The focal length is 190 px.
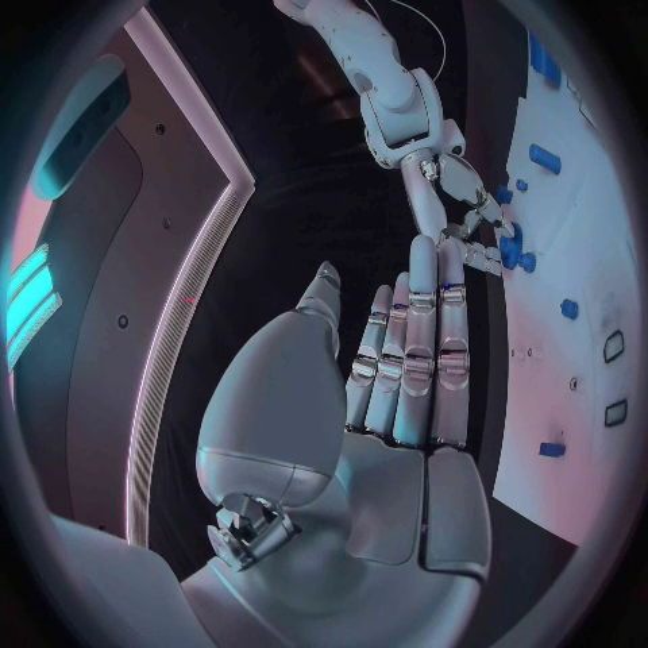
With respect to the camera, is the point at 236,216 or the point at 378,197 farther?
the point at 236,216

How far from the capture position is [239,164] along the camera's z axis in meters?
1.15

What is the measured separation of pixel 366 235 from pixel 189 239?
1162 mm

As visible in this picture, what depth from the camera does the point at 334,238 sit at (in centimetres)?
80.0

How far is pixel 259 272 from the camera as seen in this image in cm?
92.1

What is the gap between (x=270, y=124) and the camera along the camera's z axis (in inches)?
36.62

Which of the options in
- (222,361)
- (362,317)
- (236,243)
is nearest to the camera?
(362,317)

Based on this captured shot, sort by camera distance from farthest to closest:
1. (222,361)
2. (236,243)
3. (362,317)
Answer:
(236,243), (222,361), (362,317)

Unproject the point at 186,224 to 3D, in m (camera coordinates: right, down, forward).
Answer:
(-0.974, -0.563, 0.982)

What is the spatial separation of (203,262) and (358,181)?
1.09 metres

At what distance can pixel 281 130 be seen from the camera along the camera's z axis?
3.101ft

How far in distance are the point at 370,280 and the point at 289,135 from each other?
100.6 cm

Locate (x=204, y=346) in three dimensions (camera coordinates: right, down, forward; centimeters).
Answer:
(-71.5, 9.5, 93.0)

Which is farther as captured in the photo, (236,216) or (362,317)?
(236,216)

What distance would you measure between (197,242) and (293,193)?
0.72 m

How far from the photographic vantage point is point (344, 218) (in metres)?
0.81

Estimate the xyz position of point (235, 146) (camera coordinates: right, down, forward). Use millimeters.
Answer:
(-732, -1149, 1092)

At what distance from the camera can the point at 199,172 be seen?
978mm

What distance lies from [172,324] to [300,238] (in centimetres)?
97.1

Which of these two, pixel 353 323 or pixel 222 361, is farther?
pixel 222 361

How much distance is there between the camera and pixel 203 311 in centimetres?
103.6

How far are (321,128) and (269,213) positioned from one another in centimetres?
54.5

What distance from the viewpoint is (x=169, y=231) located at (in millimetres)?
902
